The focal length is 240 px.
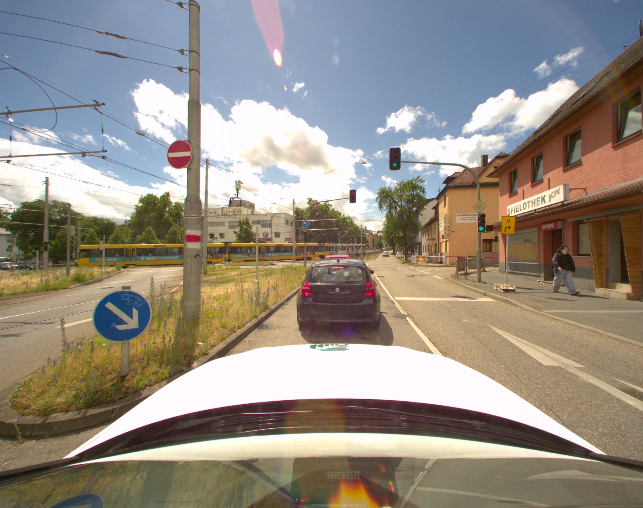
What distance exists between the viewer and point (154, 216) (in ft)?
221

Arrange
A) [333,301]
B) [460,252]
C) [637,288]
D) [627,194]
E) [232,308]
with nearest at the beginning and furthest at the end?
1. [333,301]
2. [232,308]
3. [627,194]
4. [637,288]
5. [460,252]

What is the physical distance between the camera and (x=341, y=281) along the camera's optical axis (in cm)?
448

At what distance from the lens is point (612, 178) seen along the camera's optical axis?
305 inches

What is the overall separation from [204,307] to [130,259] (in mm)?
37979

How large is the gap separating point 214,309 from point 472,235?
2754 centimetres

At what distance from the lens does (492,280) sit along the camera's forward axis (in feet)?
38.7

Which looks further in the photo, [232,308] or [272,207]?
[272,207]

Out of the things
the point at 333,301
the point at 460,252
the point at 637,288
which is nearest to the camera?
the point at 333,301

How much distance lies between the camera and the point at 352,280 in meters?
4.53

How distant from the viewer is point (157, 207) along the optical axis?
2670 inches

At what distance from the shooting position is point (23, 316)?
6274mm

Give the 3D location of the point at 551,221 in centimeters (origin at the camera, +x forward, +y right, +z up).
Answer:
(1057, 990, 134)

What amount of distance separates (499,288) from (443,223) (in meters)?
22.2

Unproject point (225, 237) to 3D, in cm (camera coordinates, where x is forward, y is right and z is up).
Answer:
(7397, -3082, 451)

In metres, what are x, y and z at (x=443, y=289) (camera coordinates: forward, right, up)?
(9.83, 4.80, -1.50)

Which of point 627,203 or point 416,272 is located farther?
point 416,272

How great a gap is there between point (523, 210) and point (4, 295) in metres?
22.1

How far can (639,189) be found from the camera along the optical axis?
603 cm

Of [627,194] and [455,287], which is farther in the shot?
[455,287]

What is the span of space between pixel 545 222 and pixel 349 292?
11716 millimetres

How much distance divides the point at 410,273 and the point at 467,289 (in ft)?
26.1

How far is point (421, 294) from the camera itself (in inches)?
352
